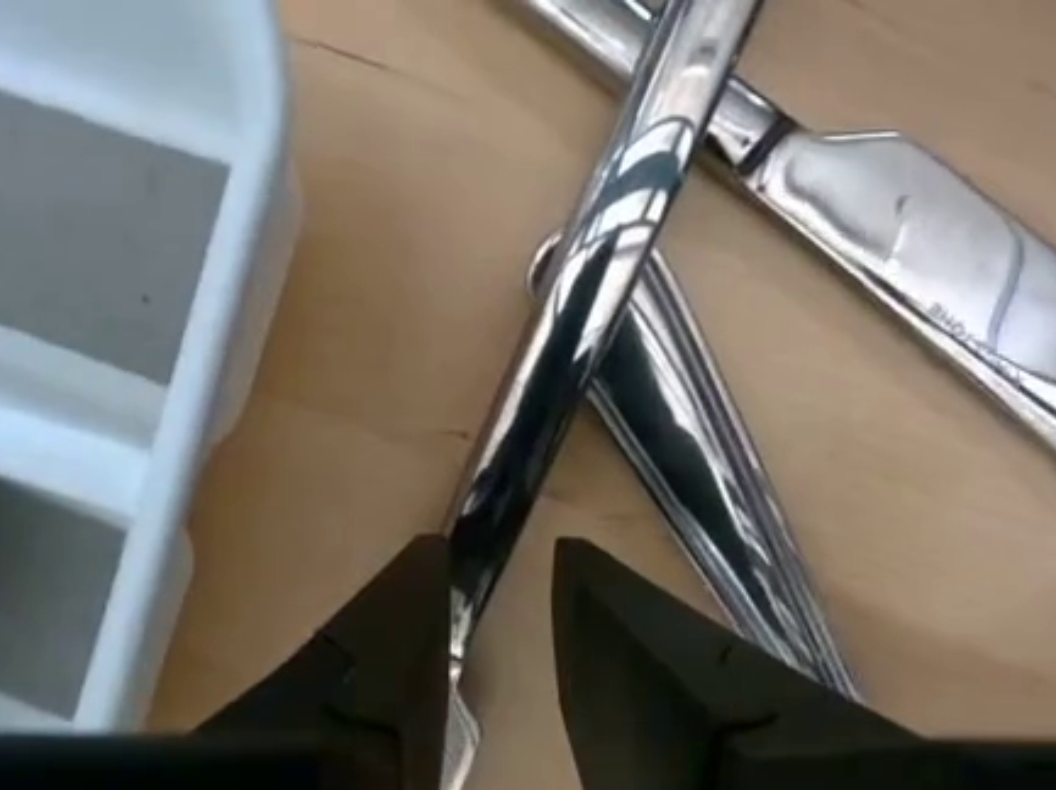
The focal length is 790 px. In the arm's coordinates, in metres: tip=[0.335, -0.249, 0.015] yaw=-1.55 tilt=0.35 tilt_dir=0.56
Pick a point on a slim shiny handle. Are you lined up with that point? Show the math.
Slim shiny handle: at (484, 527)
Spot straight below the gripper: (517, 558)
Gap right in the picture ≈ -0.005 m
Gap up in the picture ≈ 0.004 m
Picture right, in the arm's axes = (cos(yaw), sin(yaw)) = (cos(-1.55), sin(-1.55)) = (0.021, -1.000)
Picture up, in the arm's axes = (-sin(yaw), cos(yaw)) = (1.000, 0.021)
Move = gap right * picture right + gap up * picture up = -0.005 * (0.021, -1.000) + 0.004 * (1.000, 0.021) = (0.004, 0.005) m
Target = tip + move = (0.335, -0.249) + (0.004, 0.005) = (0.339, -0.244) m
Length of the move = sqrt(0.004^2 + 0.005^2) = 0.006 m
Lined up (within 0.02 m)? 0.006 < 0.02, so yes
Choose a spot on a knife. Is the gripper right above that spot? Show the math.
Knife: at (974, 257)
Spot straight below the gripper: (517, 558)
Gap right in the picture ≈ 0.064 m
Gap up in the picture ≈ 0.044 m
Picture right, in the arm's axes = (cos(yaw), sin(yaw)) = (cos(-1.55), sin(-1.55)) = (0.021, -1.000)
Picture up, in the arm's axes = (-sin(yaw), cos(yaw)) = (1.000, 0.021)
Move = gap right * picture right + gap up * picture up = 0.064 * (0.021, -1.000) + 0.044 * (1.000, 0.021) = (0.045, -0.063) m
Target = tip + move = (0.335, -0.249) + (0.045, -0.063) = (0.380, -0.312) m
Length of the move = sqrt(0.045^2 + (-0.063)^2) = 0.077 m
Lined up (within 0.02 m)? 0.077 >= 0.02, so no
